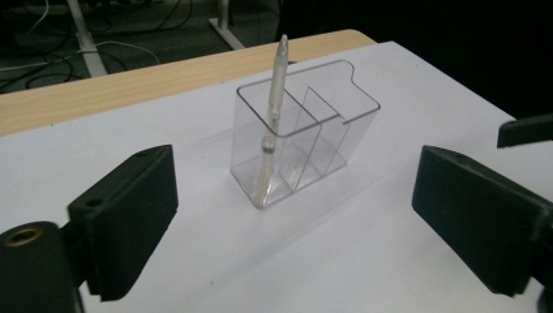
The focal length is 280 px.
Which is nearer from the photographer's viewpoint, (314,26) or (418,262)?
(418,262)

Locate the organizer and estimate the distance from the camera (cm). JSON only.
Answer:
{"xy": [307, 137], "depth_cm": 21.6}

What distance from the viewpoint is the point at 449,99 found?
1.523 ft

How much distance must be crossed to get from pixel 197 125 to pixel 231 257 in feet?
0.53

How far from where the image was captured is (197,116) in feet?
1.12

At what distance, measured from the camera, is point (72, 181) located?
25.7cm

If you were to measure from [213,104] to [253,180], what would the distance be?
14.7cm

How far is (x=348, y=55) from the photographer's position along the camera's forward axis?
1.643 feet

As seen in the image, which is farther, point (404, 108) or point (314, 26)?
point (314, 26)

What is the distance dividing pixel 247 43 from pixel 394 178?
5.191 feet

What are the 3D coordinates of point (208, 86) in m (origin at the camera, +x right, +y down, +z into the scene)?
(-0.091, -0.093, 0.380)

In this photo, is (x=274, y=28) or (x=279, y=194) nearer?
(x=279, y=194)

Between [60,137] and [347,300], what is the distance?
31.6 centimetres

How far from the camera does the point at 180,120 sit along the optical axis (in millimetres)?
331

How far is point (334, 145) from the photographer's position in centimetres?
26.2

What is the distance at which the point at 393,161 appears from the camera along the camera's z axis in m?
0.35

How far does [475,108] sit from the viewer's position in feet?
1.51

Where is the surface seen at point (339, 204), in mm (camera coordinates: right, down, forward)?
(66, 50, 292)
